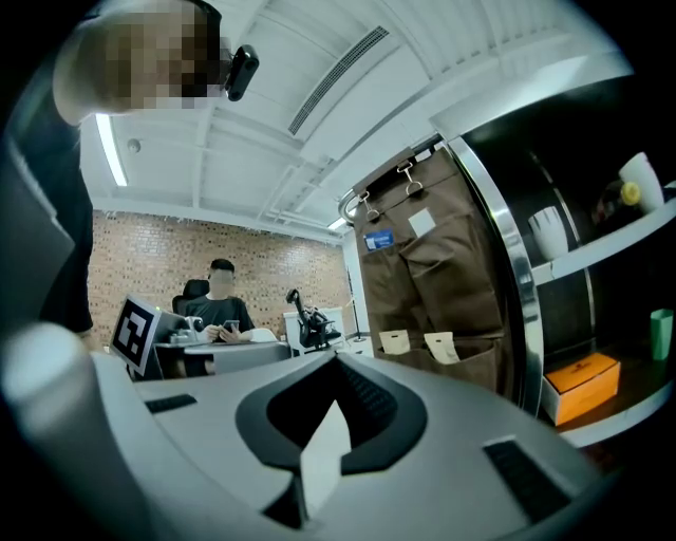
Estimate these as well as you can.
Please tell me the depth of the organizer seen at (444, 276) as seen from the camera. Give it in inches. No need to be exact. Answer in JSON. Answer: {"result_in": 8}
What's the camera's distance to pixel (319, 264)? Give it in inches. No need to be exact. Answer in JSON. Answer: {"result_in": 141}
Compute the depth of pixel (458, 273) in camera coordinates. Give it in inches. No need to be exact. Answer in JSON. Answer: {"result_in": 7}
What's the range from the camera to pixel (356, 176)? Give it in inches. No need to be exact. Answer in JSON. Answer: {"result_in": 96}
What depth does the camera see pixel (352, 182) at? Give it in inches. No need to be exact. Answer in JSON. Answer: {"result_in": 100}
